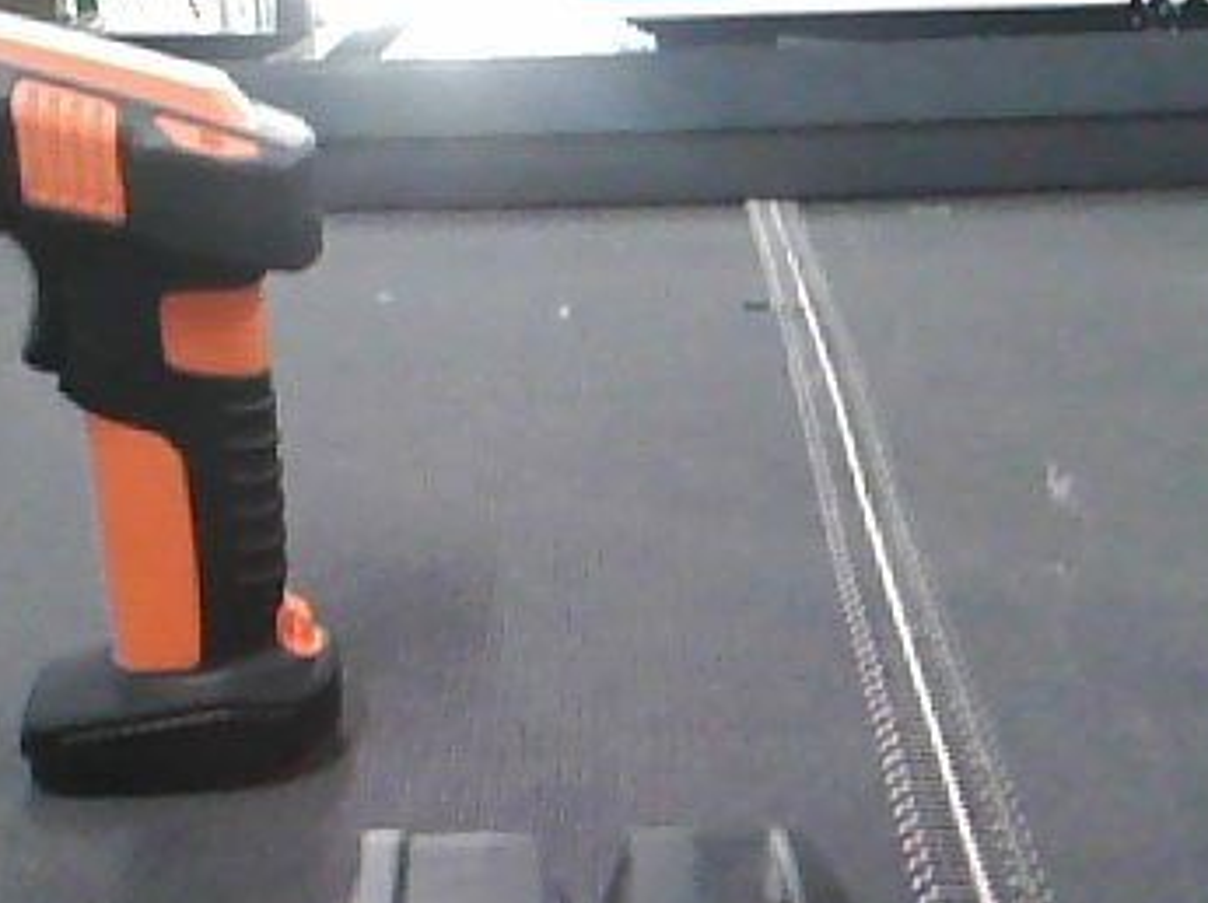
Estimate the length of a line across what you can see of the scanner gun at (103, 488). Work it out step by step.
Physical size ≈ 17.8 cm
Opposite edges: (64, 30), (130, 794)
Apparent size = √((130 - 64)² + (794 - 30)²) = 767 px
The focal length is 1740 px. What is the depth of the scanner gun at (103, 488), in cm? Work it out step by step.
Distance = focal length · physical size / apparent size = 1740 · 17.8 / 767 = 40.4 cm
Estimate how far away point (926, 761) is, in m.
0.43
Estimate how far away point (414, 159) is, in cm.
98.7
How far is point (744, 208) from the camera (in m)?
0.97
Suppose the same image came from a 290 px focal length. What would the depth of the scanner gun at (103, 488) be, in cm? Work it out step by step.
Distance = focal length · physical size / apparent size = 290 · 17.8 / 767 = 6.7 cm
